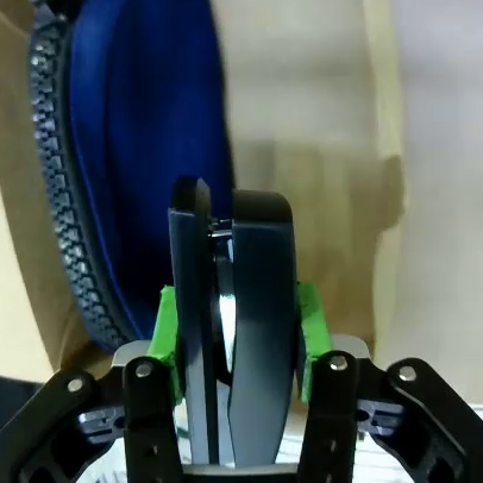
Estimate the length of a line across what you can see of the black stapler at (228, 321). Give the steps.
Real size ≈ 3.9 cm
Opposite edges: (178, 325), (298, 316)
Size in the image = √((298 − 178)² + (325 − 316)²) = 120 px
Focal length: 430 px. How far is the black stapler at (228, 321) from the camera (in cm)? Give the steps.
Distance = focal length × real size ÷ size in the image = 430 × 3.9 ÷ 120 = 14.0 cm
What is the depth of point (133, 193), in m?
0.20
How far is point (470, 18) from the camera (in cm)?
17.7
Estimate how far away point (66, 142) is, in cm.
17.3
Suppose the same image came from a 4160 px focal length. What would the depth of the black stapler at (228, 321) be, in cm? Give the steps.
Distance = focal length × real size ÷ size in the image = 4160 × 3.9 ÷ 120 = 135.2 cm
